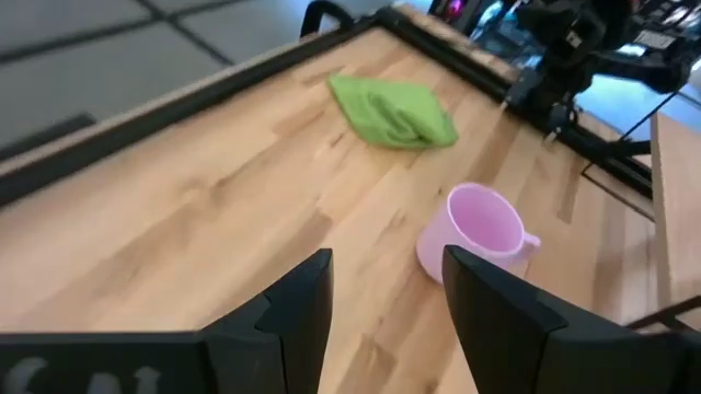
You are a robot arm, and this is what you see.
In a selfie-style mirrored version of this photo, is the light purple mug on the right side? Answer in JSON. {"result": "no"}
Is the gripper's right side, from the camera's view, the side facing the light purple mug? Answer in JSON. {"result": "yes"}
